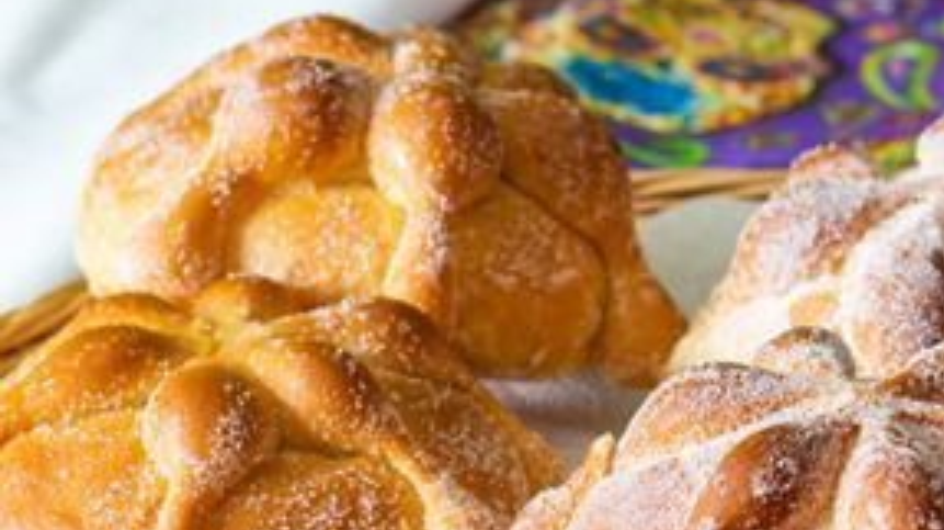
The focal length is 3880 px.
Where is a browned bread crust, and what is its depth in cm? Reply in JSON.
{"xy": [389, 195], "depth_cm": 74.6}
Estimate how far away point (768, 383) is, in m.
0.661
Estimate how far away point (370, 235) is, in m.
0.744
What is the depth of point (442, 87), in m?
0.752
